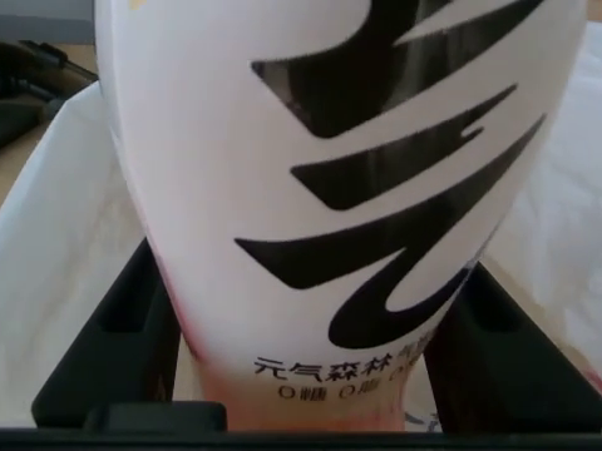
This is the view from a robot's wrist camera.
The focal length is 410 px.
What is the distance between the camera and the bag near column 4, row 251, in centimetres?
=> 8.6 cm
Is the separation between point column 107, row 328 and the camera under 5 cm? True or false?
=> false
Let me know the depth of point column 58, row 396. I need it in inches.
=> 2.4 in
